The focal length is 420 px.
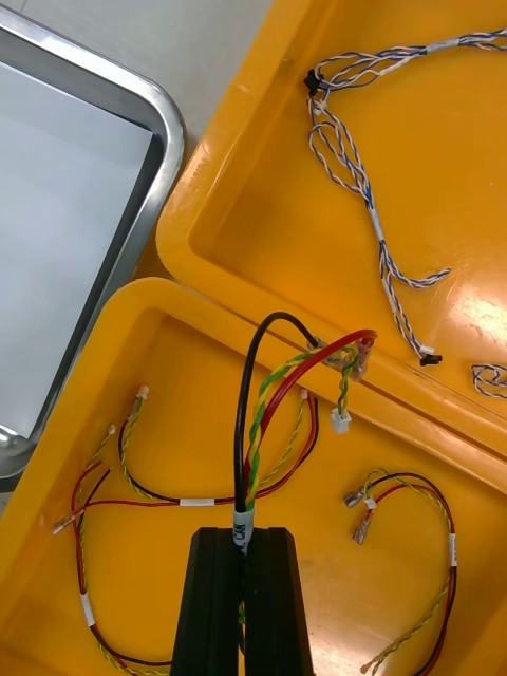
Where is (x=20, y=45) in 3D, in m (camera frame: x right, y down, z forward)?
(-0.123, -0.160, 0.227)

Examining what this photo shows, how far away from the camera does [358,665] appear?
293 mm

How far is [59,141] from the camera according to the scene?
25.3cm

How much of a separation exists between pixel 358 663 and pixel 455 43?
41.2cm

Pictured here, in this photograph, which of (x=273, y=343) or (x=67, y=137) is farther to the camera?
(x=67, y=137)

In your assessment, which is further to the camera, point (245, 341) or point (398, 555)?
point (398, 555)

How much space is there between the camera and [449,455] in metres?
0.213

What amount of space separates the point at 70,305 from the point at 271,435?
154 millimetres

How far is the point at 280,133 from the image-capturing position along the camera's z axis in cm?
25.5

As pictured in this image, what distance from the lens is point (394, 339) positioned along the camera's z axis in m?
0.270

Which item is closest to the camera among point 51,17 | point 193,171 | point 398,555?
point 193,171

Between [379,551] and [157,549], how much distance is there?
0.152 m

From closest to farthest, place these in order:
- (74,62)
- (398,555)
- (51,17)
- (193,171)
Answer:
(193,171), (74,62), (51,17), (398,555)

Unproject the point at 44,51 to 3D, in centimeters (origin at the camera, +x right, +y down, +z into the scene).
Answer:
(-10.8, -15.4, 22.2)

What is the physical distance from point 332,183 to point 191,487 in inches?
8.53

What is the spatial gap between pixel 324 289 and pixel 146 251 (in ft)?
0.369

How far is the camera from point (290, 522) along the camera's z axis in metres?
0.282

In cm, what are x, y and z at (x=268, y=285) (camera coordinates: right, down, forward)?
(1.5, -3.3, 26.5)

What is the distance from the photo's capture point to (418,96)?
0.830 feet

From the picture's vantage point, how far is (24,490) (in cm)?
21.3

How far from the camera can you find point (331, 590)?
0.287 meters

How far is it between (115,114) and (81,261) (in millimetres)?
91

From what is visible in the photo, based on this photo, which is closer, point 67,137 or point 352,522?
point 67,137
